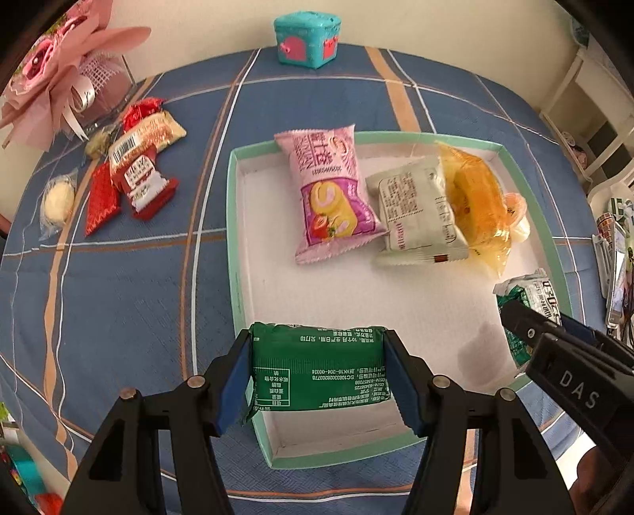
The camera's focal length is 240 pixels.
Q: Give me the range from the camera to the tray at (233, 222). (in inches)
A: 6.2
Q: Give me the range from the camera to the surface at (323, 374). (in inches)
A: 3.9
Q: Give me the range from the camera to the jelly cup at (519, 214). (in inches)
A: 6.0
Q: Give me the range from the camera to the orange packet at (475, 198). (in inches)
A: 6.0
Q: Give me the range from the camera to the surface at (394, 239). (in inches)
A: 6.3
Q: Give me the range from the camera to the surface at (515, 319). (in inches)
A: 4.3
